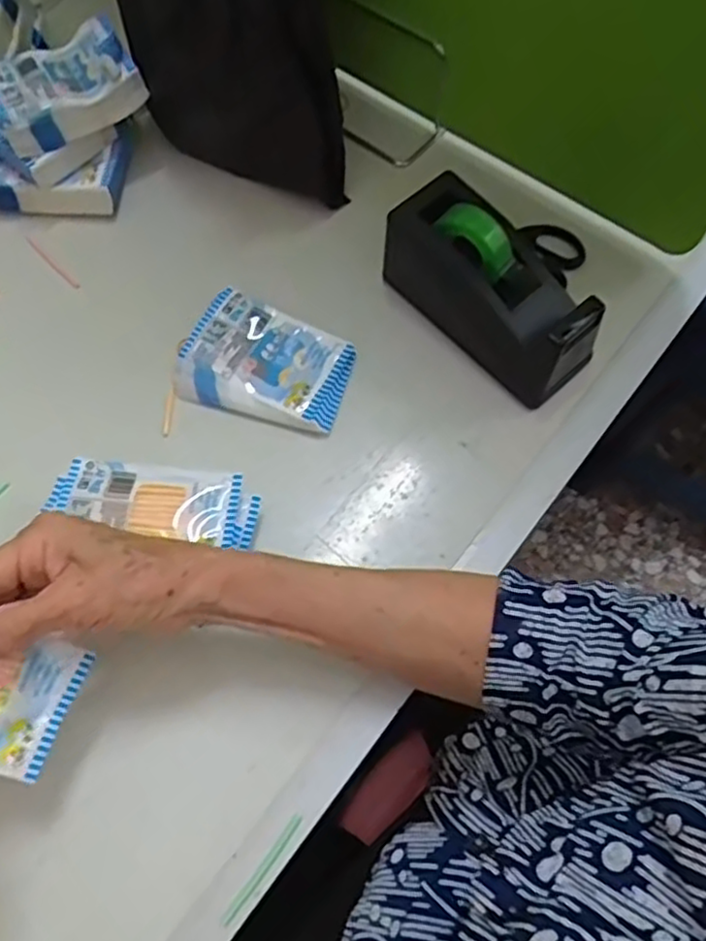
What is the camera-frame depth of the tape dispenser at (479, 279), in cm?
47.6
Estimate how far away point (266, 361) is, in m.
0.484
